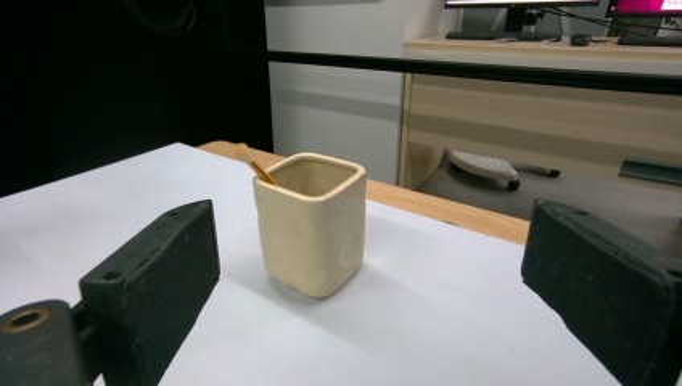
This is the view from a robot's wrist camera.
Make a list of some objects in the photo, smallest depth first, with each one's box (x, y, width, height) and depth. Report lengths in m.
1. beige ceramic cup: [253, 153, 114, 145]; 0.271 m
2. black keyboard: [618, 34, 64, 13]; 1.144 m
3. black computer mouse: [569, 34, 23, 13]; 1.174 m
4. black keyboard: [446, 31, 115, 11]; 1.469 m
5. office chair base: [449, 150, 71, 41]; 1.840 m

